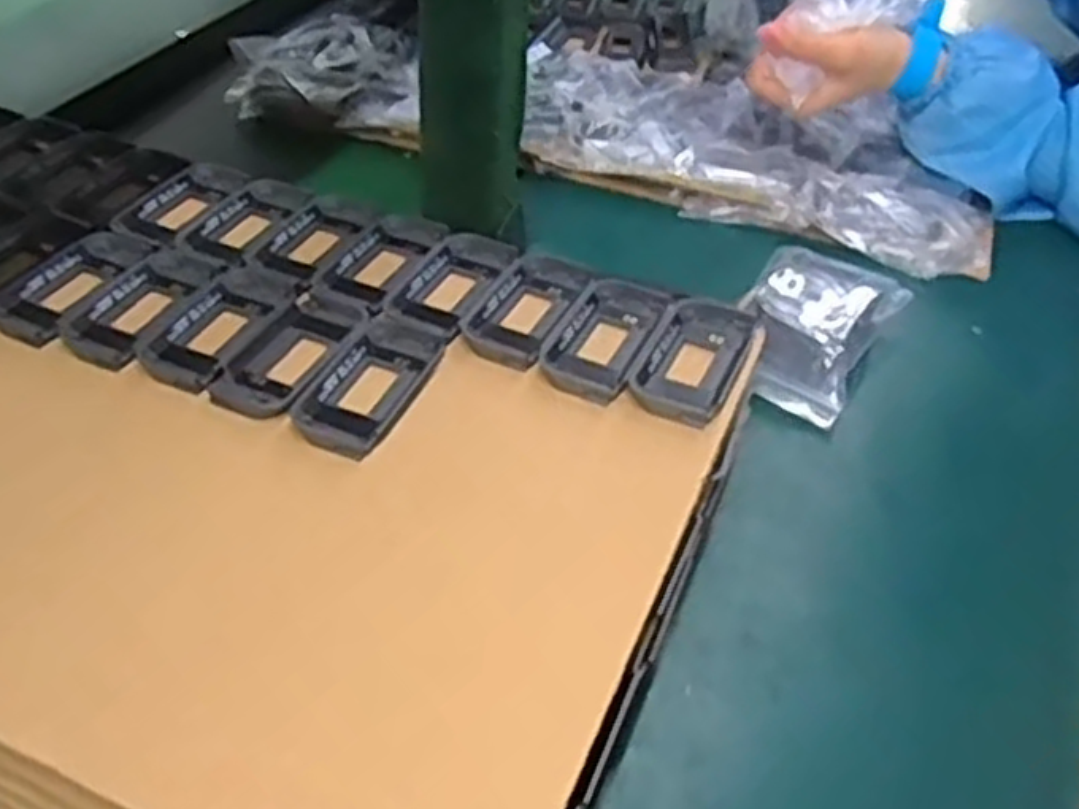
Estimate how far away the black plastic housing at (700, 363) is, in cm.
44.6
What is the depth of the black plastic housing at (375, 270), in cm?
49.4
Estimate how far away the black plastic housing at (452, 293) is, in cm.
48.2
